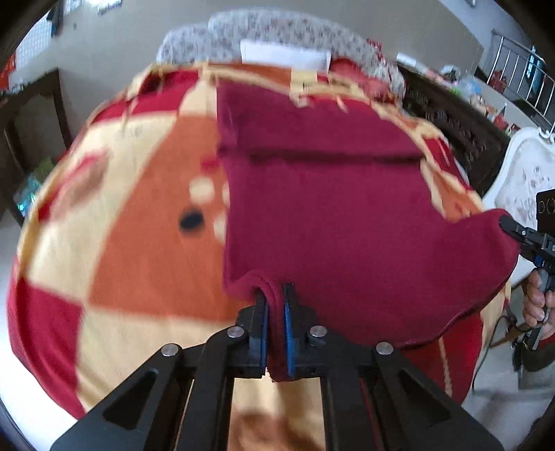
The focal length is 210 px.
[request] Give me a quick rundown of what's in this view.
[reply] A dark red piece of cloth, possibly a garment, is spread over a bed with a patterned orange, cream and red cover. Black gripper fingers come in from the bottom and pinch one part of it, while another black gripper at the right holds a different part. There is a grey patterned pillow or cushion at the far end of the bed.
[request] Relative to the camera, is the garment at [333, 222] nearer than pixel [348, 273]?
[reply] No
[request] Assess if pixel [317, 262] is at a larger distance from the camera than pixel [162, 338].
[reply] Yes
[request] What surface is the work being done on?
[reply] It's a bed with a patterned cover in orange, cream and red.
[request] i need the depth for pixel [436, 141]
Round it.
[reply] 23 inches
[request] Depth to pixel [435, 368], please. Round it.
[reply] 6 inches
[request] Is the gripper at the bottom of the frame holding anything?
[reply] Yes, it's pinching part of the dark red cloth.
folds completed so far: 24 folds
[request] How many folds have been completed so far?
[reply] 24 folds have been completed so far.
